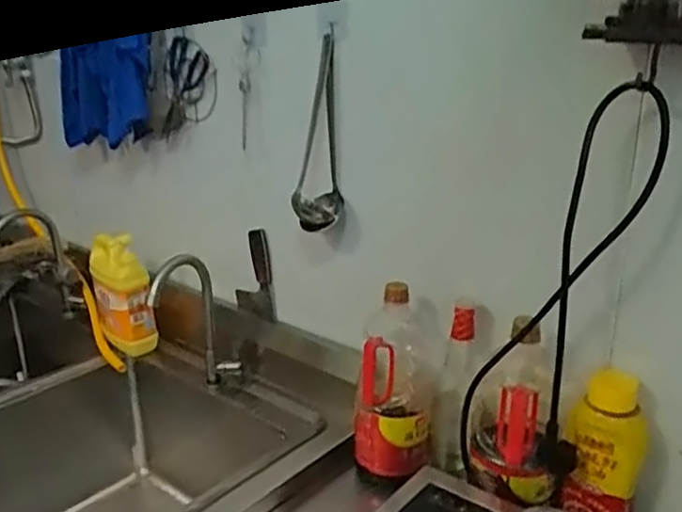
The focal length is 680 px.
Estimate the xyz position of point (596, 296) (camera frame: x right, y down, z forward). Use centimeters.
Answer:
(31.5, 5.0, 83.9)

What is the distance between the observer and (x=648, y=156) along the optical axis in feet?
2.500

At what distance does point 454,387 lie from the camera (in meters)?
1.003

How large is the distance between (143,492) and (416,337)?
0.748 m

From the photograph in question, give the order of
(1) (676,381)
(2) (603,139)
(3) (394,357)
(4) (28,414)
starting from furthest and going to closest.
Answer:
(4) (28,414), (3) (394,357), (1) (676,381), (2) (603,139)

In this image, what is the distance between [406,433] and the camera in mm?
986

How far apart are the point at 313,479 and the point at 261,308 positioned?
38.3cm

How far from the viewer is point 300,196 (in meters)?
1.078

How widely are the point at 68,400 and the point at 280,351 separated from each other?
0.437m

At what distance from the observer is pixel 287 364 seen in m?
1.283

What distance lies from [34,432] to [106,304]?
0.943 feet

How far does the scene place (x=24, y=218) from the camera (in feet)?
5.264

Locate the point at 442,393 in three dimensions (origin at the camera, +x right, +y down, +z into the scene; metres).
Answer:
(0.151, 0.206, 1.017)

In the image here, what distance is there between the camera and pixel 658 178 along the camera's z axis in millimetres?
731

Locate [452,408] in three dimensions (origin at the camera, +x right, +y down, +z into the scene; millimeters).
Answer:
(168, 228, 1022)

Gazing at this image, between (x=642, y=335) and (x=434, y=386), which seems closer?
(x=642, y=335)

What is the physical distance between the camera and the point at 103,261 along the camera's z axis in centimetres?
145.4

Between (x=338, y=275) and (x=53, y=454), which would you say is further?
(x=53, y=454)

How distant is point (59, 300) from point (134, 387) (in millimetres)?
465

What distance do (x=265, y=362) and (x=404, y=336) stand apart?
34.4 cm

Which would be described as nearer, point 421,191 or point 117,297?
point 421,191

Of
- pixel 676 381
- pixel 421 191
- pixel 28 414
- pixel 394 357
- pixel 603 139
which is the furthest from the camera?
pixel 28 414

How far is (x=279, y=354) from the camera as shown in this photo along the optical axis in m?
1.277
